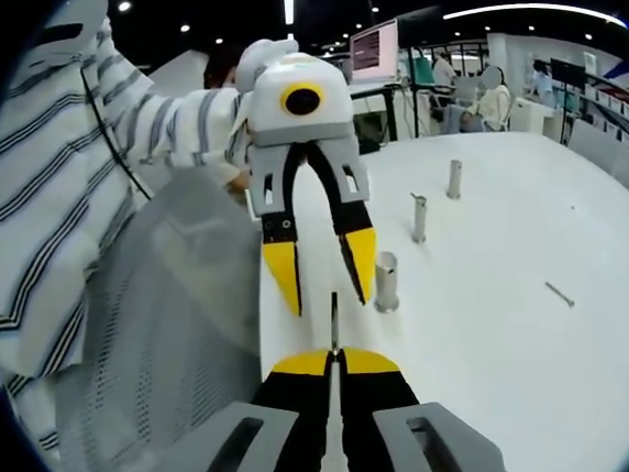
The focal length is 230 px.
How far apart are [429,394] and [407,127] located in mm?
2212

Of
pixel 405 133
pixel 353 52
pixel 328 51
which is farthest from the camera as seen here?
pixel 328 51

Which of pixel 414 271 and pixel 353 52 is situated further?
pixel 353 52

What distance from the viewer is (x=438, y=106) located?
238.5 centimetres

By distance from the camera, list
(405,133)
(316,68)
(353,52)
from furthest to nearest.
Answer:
(405,133) > (353,52) > (316,68)

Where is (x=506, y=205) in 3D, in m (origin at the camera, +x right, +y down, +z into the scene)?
(0.325, -0.058, 0.298)

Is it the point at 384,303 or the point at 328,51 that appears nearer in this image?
the point at 384,303

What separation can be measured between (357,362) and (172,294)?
0.220 metres

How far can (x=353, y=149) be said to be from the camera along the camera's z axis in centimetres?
17.4

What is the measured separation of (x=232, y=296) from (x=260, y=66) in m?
0.255

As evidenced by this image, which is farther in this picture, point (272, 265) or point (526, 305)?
point (526, 305)

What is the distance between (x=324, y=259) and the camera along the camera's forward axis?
0.302 meters

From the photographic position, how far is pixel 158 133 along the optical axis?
23.4 cm

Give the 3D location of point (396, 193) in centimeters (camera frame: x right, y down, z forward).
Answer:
(14.5, -7.8, 39.5)

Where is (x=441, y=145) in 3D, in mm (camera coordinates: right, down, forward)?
(354, -262, 558)

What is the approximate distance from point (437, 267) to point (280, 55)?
10.37 inches

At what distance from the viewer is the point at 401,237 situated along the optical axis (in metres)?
0.300

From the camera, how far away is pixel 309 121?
0.498ft

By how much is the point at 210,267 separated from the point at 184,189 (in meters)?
0.132

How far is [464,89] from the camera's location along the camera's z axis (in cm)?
198.3

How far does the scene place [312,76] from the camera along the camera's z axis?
120 mm

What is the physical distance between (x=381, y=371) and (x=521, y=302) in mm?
217

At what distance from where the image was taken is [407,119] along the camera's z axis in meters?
1.829
